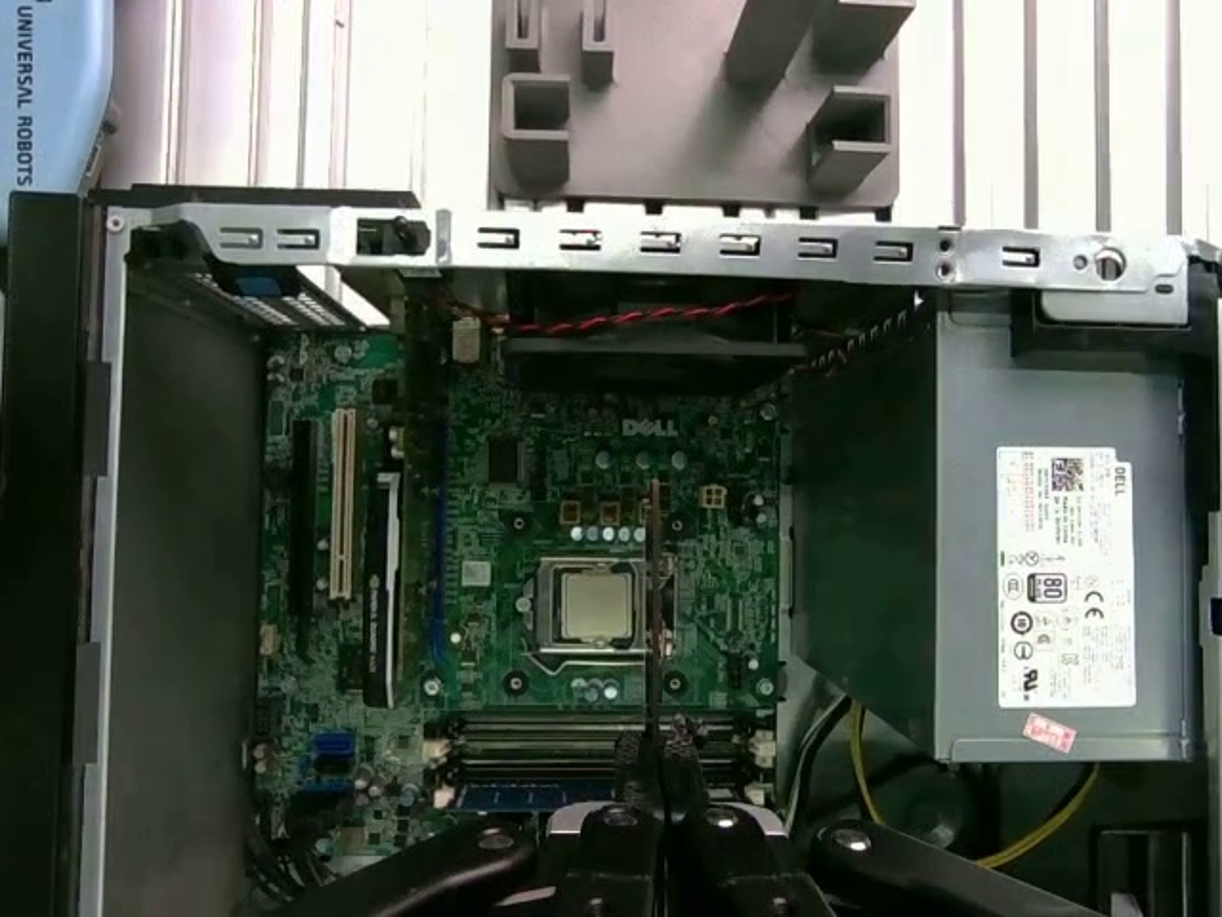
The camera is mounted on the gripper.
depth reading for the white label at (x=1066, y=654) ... 22 cm.
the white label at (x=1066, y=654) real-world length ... 8 cm.
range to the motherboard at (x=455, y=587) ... 36 cm.
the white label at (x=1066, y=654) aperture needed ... 4 cm.
